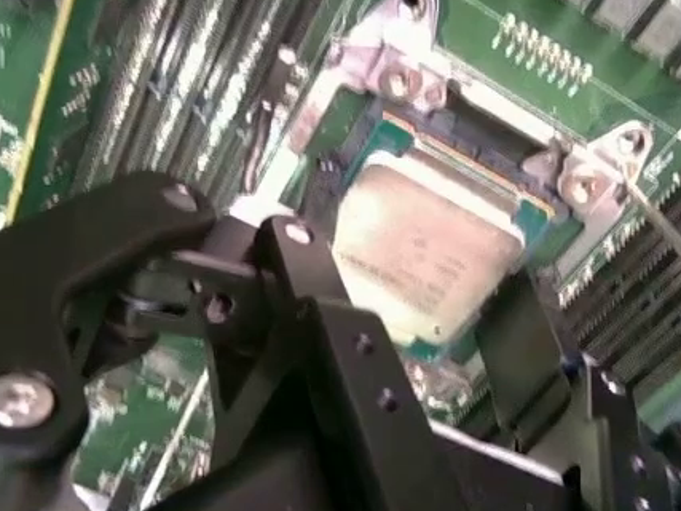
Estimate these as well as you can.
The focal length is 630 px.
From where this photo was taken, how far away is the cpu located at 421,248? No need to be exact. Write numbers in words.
Fifteen centimetres
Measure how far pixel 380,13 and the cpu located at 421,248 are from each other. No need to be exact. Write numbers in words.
Five centimetres
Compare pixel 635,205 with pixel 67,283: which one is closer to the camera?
Pixel 67,283
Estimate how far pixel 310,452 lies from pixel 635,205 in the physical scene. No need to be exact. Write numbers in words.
Ten centimetres
